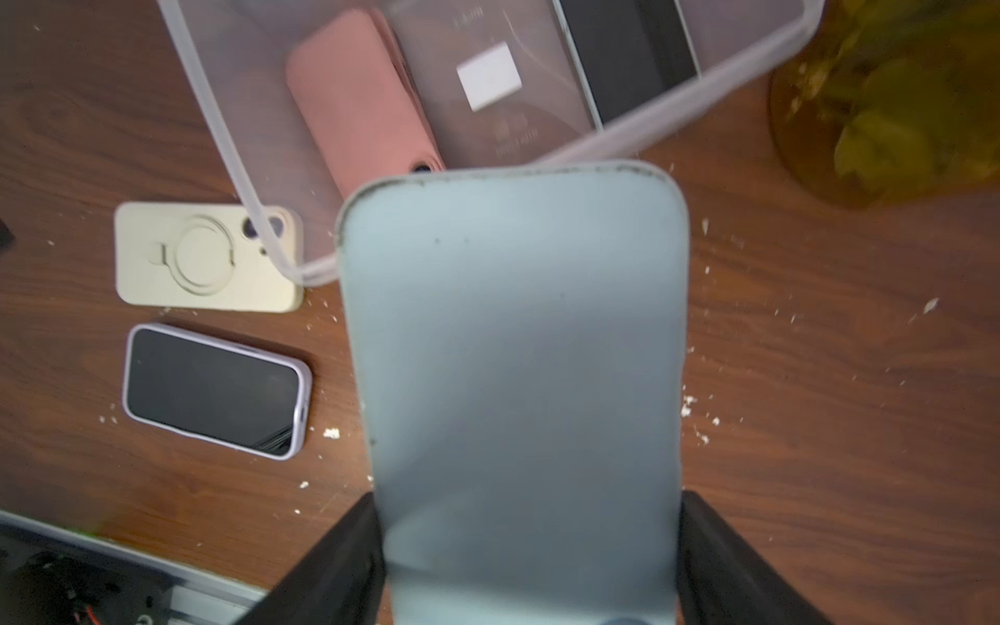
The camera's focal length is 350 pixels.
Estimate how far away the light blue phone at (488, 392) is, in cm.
7.4
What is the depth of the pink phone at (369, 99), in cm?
27.1
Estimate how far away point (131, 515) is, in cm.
30.1
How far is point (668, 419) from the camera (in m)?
0.073
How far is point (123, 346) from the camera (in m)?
0.294
